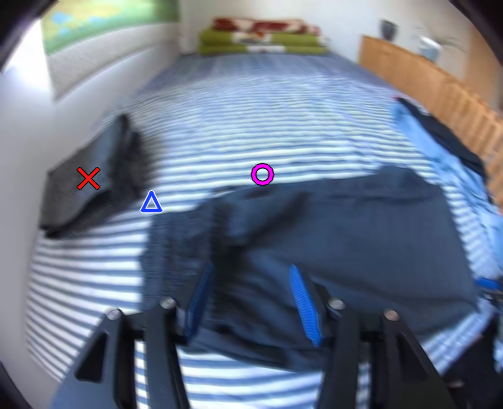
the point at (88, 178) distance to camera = 24.1 cm
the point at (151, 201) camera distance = 28.7 cm
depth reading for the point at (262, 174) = 30.7 cm
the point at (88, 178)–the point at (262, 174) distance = 30.7 cm
